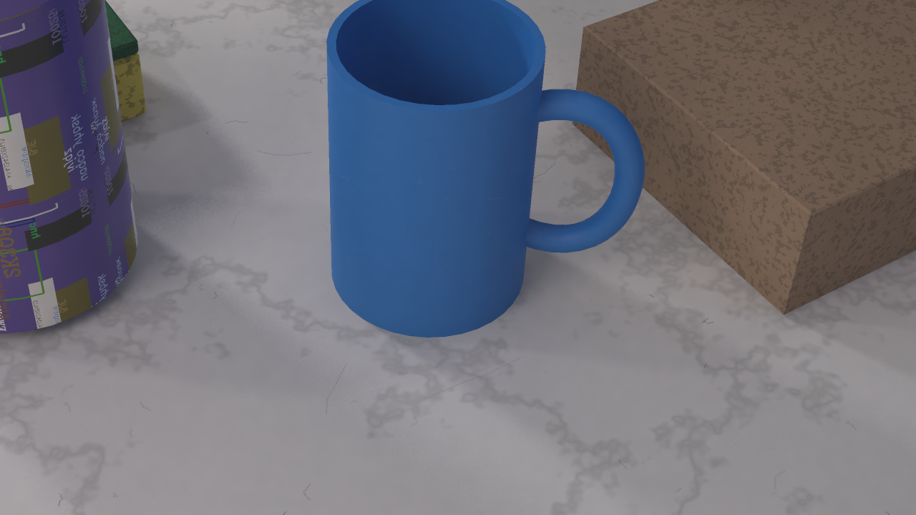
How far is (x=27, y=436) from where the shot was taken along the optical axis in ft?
1.58

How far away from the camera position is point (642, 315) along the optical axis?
1.748ft

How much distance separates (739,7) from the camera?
1.940 feet

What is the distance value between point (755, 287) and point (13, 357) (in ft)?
0.85

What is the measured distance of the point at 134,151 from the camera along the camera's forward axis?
1.926 feet

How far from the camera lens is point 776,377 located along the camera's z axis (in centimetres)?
51.4

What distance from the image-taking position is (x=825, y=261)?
52.8cm

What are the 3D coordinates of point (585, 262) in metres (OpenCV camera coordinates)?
(0.047, 0.002, 0.551)

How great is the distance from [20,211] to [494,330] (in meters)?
0.16

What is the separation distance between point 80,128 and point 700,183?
0.22 meters

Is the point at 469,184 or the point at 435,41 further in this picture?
the point at 435,41

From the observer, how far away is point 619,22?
22.84 inches

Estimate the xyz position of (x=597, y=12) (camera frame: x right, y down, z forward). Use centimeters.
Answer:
(6.2, -10.9, 67.1)

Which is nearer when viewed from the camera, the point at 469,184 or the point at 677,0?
the point at 469,184

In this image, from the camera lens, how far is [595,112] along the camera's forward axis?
482 mm

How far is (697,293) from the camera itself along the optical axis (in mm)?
542

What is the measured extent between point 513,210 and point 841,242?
0.391 ft

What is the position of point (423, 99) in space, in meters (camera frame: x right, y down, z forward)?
(-0.012, -0.056, 0.533)

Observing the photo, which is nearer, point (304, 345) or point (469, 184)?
point (469, 184)

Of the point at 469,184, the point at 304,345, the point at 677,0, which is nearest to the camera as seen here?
the point at 469,184

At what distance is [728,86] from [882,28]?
77 mm

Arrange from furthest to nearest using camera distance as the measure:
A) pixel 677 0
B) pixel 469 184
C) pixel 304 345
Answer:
pixel 677 0
pixel 304 345
pixel 469 184

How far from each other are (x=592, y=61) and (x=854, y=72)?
0.10m
